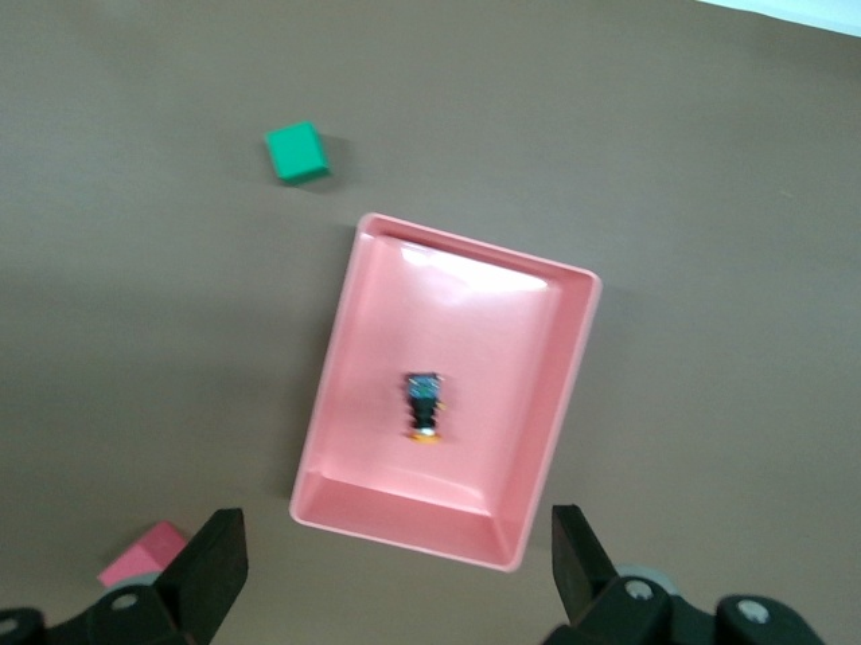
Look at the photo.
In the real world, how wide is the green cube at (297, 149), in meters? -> Around 0.056 m across.
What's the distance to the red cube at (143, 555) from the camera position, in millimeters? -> I'd estimate 567 mm.
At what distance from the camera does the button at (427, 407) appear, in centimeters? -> 58.5 cm from the camera.
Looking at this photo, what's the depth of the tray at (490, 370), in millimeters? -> I'd estimate 618 mm.
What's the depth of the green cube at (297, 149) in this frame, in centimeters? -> It's about 53.7 cm away.
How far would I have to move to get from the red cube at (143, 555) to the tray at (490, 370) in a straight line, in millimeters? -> It comes to 438 mm.
